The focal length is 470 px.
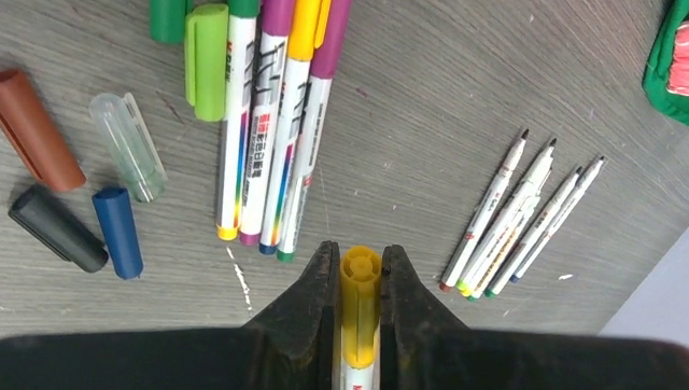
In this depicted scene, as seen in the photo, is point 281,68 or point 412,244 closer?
point 281,68

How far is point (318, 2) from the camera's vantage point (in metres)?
0.174

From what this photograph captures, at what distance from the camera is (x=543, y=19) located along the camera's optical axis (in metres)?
0.258

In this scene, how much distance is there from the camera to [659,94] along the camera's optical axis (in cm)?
36.4

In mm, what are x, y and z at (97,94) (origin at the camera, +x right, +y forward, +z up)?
(-85, 164, 35)

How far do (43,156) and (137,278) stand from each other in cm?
7.7

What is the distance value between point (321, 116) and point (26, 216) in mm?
115

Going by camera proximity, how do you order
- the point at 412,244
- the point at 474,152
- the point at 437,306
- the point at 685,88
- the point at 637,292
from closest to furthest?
the point at 437,306 → the point at 474,152 → the point at 412,244 → the point at 685,88 → the point at 637,292

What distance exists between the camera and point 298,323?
0.270 ft

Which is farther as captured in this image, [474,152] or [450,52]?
[474,152]

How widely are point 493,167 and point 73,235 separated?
245mm

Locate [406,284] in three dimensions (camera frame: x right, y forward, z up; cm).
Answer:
(1.4, 10.4, -2.0)

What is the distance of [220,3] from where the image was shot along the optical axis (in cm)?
16.5

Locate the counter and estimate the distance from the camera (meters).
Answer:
(447,66), 0.240 meters

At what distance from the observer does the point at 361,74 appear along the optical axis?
21.5 cm

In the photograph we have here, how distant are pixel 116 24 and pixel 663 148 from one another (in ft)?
1.605

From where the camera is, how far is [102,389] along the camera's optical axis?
0.032 m

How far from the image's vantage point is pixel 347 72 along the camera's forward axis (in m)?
0.211

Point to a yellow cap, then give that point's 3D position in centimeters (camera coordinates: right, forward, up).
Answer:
(361, 308), at (0.3, 9.1, -2.2)
